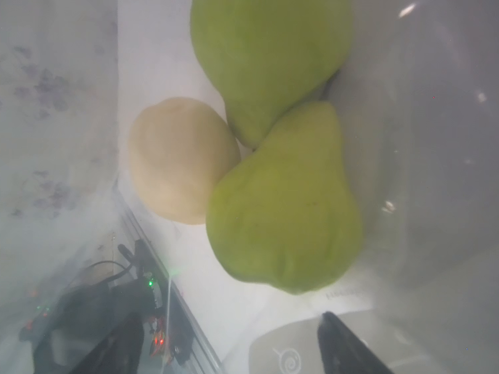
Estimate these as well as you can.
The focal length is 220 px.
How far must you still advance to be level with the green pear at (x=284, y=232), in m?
0.008 meters.
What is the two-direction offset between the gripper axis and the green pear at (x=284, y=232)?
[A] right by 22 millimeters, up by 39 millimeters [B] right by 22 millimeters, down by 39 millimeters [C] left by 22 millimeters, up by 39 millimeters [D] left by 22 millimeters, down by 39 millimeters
A
